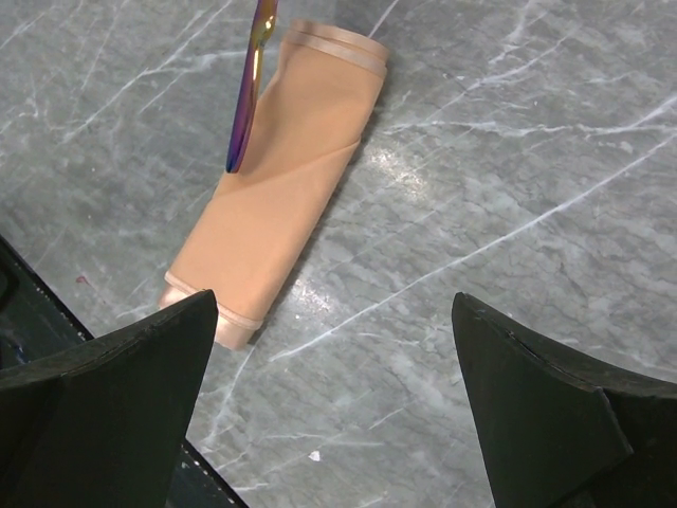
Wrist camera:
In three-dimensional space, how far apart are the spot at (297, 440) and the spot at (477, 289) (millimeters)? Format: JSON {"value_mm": 182}
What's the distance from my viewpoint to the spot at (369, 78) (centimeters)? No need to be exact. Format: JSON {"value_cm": 29}
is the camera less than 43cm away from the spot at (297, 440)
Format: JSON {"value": true}
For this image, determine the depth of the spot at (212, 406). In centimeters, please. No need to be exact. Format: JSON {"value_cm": 35}
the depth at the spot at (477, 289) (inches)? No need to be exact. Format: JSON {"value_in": 12}
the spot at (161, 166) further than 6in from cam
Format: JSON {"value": true}
